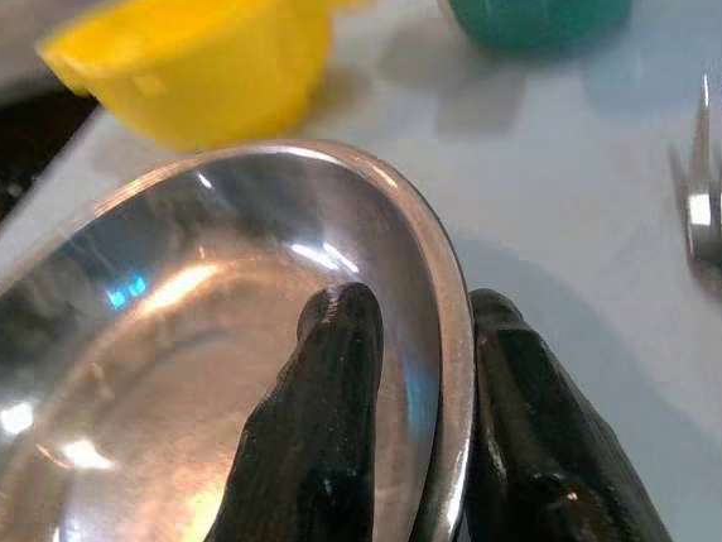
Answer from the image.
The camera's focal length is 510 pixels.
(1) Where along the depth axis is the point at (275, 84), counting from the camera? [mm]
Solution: 175 mm
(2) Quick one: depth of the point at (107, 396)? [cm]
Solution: 15.8 cm
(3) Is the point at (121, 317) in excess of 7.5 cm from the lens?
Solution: yes
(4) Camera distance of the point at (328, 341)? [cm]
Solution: 7.6 cm
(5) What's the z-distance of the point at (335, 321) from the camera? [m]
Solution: 0.082 m
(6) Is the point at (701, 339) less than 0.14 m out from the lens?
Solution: yes
